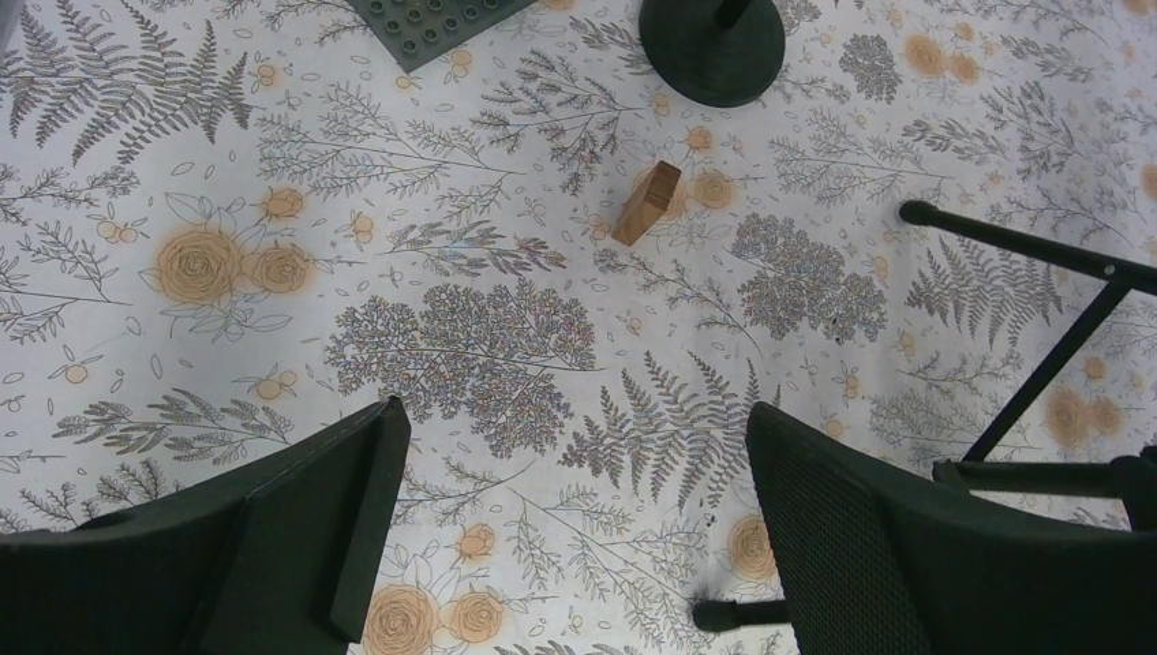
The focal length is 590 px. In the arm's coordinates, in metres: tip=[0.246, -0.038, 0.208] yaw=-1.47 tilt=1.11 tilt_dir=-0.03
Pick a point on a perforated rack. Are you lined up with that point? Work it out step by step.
Perforated rack: at (419, 27)
Going straight down, the gripper lands at: (487, 438)
Gap right in the picture ≈ -0.056 m
Gap up in the picture ≈ 0.254 m
Picture right, in the arm's axes = (cos(yaw), sin(yaw)) = (cos(-1.47), sin(-1.47)) = (0.101, -0.995)
Picture up, in the arm's axes = (-sin(yaw), cos(yaw)) = (0.995, 0.101)
Move = gap right * picture right + gap up * picture up = -0.056 * (0.101, -0.995) + 0.254 * (0.995, 0.101) = (0.247, 0.081) m
Target = tip + move = (0.246, -0.038) + (0.247, 0.081) = (0.493, 0.043) m
Distance to move = sqrt(0.247^2 + 0.081^2) = 0.260 m
Lined up (within 0.02 m)? 0.260 >= 0.02, so no
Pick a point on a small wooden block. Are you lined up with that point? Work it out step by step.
Small wooden block: at (648, 204)
Going straight down, the gripper lands at: (487, 438)
Gap right in the picture ≈ 0.077 m
Gap up in the picture ≈ 0.128 m
Picture right, in the arm's axes = (cos(yaw), sin(yaw)) = (cos(-1.47), sin(-1.47)) = (0.101, -0.995)
Picture up, in the arm's axes = (-sin(yaw), cos(yaw)) = (0.995, 0.101)
Move = gap right * picture right + gap up * picture up = 0.077 * (0.101, -0.995) + 0.128 * (0.995, 0.101) = (0.135, -0.064) m
Target = tip + move = (0.246, -0.038) + (0.135, -0.064) = (0.381, -0.102) m
Distance to move = sqrt(0.135^2 + (-0.064)^2) = 0.149 m
Lined up (within 0.02 m)? 0.149 >= 0.02, so no
